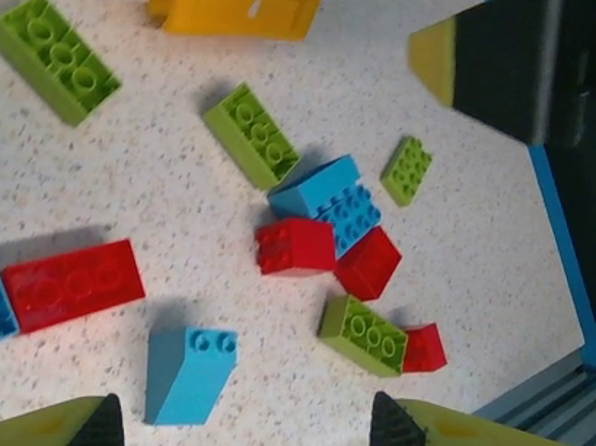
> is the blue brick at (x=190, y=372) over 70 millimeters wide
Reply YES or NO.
NO
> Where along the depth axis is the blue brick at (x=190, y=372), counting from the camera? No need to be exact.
It's roughly 281 millimeters from the lens.
